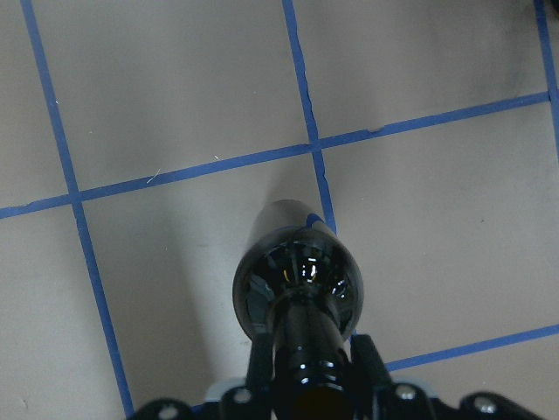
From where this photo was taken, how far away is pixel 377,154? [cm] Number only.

40.2

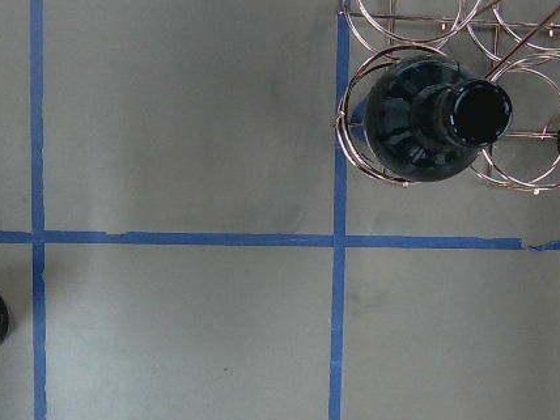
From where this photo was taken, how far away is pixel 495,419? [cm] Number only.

50.3

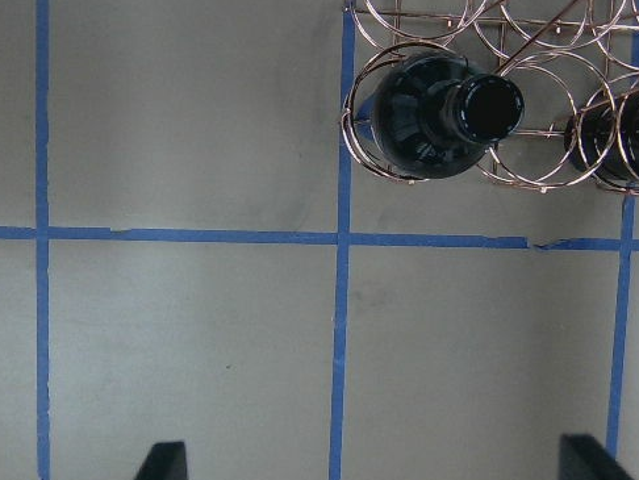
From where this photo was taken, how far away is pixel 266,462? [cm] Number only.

52.2

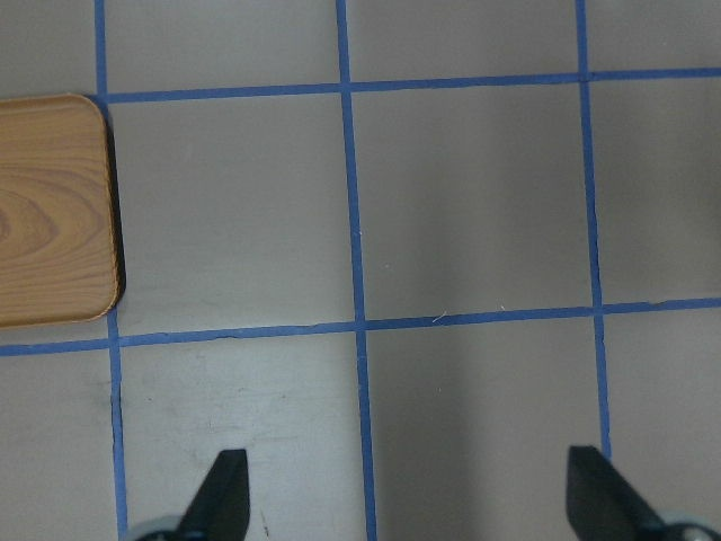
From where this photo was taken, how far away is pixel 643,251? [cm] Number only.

53.3

